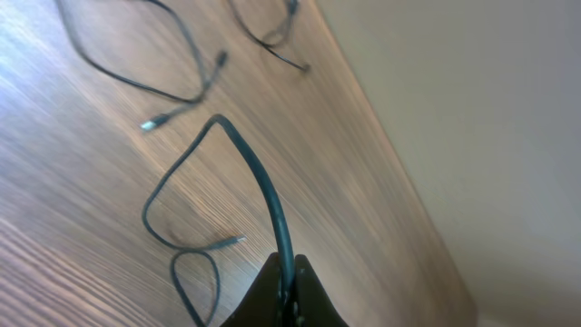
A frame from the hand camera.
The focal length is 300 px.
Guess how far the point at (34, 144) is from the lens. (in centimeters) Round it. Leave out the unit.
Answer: 28
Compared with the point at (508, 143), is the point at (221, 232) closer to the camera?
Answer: Yes.
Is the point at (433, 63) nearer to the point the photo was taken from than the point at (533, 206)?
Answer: Yes.
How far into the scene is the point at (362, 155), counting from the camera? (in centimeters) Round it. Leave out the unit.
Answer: 58
